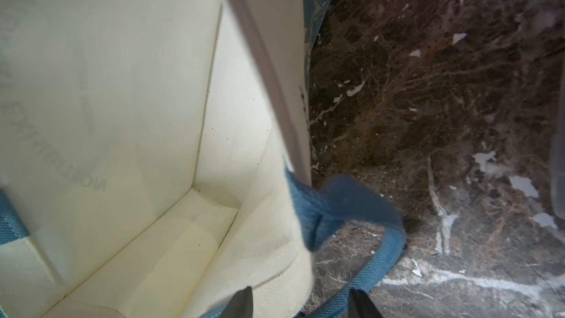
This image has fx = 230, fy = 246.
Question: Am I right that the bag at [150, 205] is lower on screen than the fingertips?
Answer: No

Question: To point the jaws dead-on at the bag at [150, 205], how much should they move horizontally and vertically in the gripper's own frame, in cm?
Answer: Left 18.3 centimetres, then down 7.3 centimetres

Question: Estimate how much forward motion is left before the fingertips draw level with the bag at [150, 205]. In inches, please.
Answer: 6.4 inches

